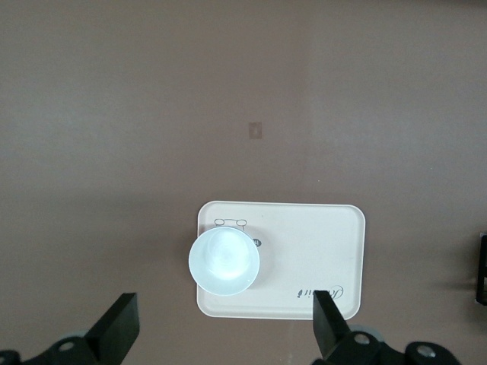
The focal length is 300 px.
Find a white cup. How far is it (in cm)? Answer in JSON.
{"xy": [224, 254], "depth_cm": 53.3}
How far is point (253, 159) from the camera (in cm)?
53.8
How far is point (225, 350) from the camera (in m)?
0.565
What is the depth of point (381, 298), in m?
0.556
